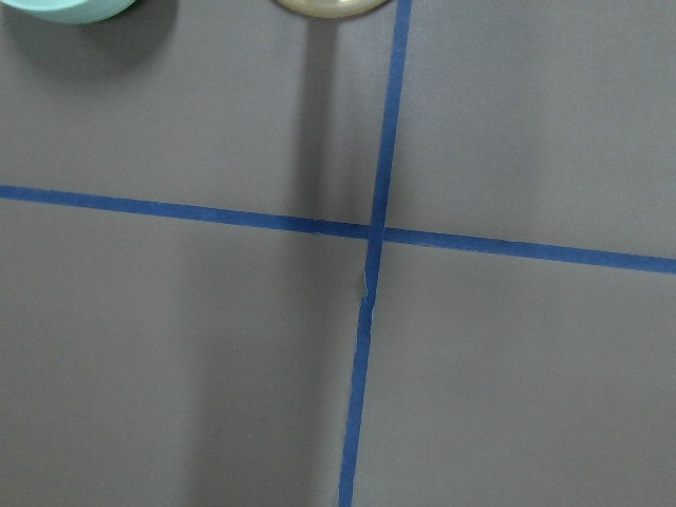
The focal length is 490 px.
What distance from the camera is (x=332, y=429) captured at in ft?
1.104

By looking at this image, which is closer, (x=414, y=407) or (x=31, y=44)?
(x=414, y=407)

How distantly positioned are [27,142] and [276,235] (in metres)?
0.199

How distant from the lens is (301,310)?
342 millimetres

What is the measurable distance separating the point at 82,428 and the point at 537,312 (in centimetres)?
32.8

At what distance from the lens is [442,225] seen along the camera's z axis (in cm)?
33.7

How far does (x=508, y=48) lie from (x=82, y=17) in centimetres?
28.8

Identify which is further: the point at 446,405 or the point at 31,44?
the point at 31,44

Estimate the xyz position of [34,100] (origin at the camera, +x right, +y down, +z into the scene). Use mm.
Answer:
(-226, -112, 361)

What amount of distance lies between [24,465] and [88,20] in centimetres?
31.6

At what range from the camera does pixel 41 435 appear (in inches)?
13.76

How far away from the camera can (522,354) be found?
330 mm

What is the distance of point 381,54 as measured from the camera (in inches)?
13.59

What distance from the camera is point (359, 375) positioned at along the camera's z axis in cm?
33.7

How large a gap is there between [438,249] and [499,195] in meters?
0.055

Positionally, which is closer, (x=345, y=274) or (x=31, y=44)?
(x=345, y=274)

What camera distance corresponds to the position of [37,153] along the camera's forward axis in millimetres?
360

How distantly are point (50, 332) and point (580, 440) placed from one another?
377mm

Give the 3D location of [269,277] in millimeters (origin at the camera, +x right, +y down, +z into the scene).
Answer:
(-49, 18, 344)

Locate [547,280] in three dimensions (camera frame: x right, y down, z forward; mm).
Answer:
(141, 19, 331)

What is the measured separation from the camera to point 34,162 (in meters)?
0.359
